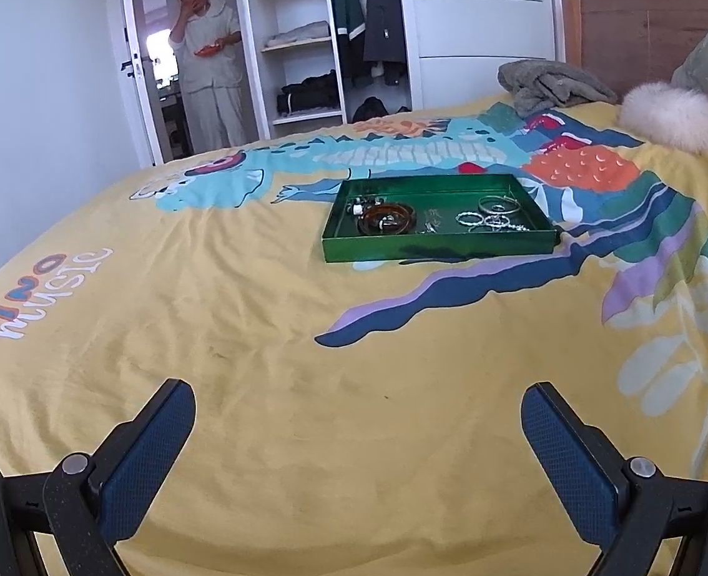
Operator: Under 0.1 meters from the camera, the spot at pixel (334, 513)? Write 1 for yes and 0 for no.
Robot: 0
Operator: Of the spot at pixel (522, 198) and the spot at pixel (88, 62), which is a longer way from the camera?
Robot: The spot at pixel (88, 62)
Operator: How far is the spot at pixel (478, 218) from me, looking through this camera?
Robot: ~0.552 meters
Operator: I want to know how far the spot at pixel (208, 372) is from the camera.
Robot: ~0.355 meters
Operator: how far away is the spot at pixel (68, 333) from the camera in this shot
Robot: ~0.411 meters
